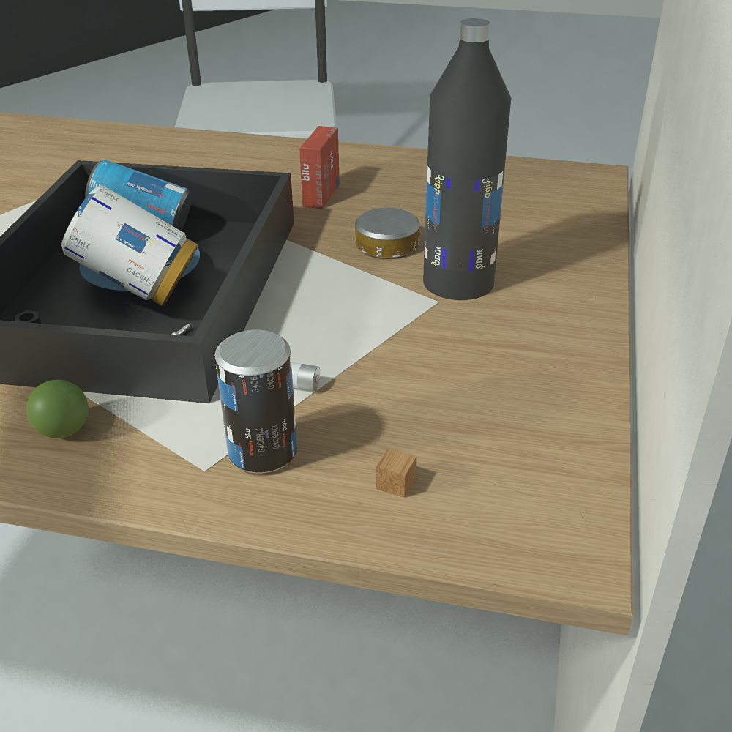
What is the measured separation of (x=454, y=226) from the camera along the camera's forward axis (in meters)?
1.014

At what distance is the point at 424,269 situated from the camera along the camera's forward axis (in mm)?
1090

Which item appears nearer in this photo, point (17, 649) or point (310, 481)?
point (310, 481)

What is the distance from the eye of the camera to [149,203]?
113.4cm

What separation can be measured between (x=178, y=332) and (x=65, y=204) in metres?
0.313

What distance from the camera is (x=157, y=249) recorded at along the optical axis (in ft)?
3.179

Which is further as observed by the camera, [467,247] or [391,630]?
[391,630]

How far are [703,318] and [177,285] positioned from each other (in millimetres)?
674

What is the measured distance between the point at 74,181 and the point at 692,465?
0.915 meters

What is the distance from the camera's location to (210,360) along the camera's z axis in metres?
0.903

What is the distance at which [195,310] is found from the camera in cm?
104.9

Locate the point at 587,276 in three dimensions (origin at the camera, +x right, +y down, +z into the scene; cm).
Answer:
(27.7, -11.2, 111.4)

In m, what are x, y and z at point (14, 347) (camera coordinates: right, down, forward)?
(-0.358, -0.019, 0.908)

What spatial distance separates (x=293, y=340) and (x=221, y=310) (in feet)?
0.352

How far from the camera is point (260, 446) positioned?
0.803 meters

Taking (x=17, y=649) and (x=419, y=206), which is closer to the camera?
(x=419, y=206)

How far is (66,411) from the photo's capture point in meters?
0.840
